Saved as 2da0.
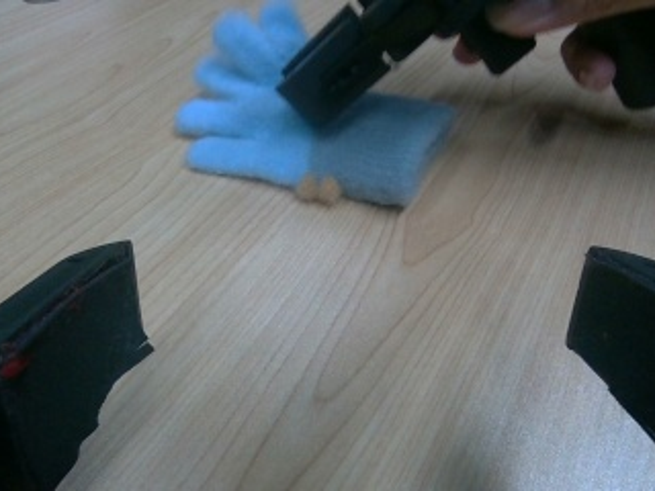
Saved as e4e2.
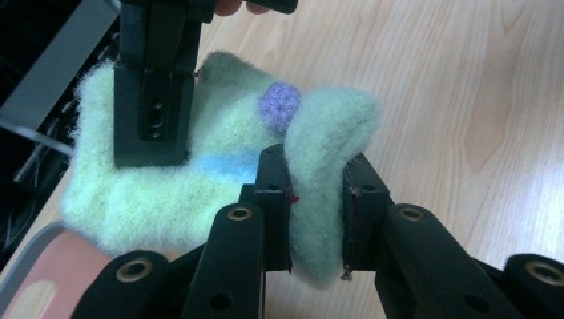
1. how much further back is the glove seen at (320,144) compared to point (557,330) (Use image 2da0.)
about 4.7 centimetres
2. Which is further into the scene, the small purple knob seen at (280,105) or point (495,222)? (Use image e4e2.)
point (495,222)
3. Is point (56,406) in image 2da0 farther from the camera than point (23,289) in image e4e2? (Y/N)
N
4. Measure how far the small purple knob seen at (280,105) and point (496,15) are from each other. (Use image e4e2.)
about 25.3 centimetres
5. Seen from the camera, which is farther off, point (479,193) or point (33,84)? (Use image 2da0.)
point (33,84)
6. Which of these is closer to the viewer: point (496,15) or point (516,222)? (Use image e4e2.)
point (516,222)
